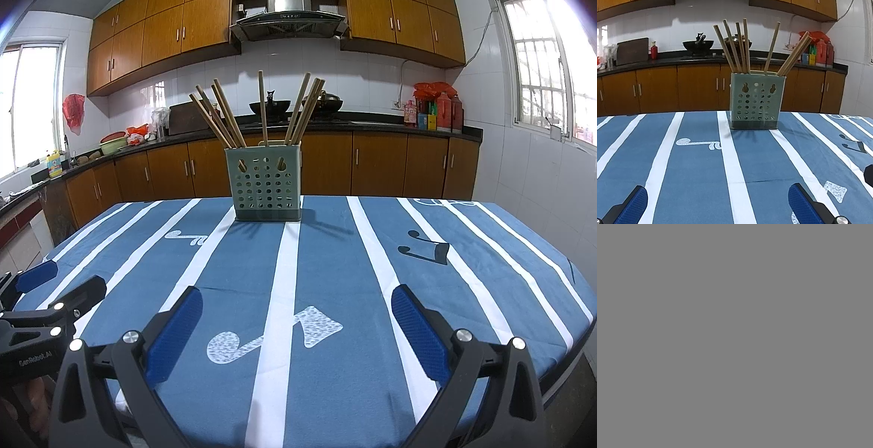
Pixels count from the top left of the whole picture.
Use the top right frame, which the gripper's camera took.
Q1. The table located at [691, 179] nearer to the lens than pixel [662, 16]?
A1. yep

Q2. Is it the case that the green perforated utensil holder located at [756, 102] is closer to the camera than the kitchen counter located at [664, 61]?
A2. yep

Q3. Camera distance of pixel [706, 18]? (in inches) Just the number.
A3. 70.5

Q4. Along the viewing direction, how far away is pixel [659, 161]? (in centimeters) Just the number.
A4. 28.4

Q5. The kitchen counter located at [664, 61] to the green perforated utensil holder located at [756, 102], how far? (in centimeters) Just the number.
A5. 137.7

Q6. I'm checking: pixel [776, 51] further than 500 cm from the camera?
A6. nope

